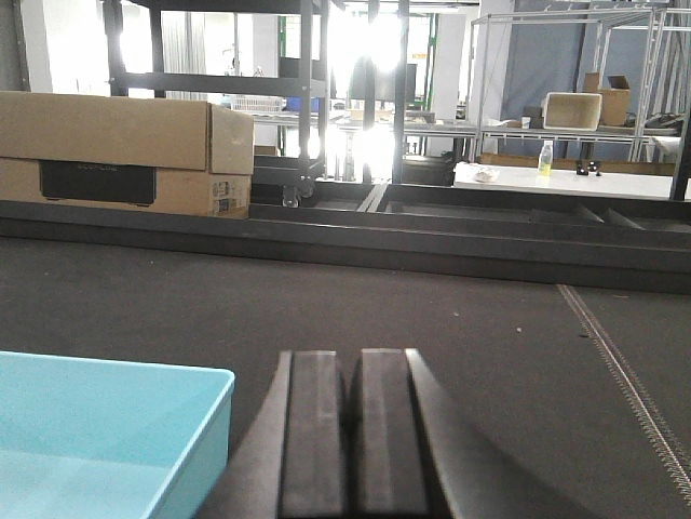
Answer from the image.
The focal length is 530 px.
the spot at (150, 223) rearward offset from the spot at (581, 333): 27.2 cm.
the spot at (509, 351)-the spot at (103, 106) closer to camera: The spot at (509, 351).
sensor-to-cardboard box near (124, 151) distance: 105.5 cm.
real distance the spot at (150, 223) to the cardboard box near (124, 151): 15.0 cm.
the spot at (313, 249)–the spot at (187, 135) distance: 32.7 cm.
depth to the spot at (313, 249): 102.4 cm.
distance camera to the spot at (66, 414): 49.3 cm.
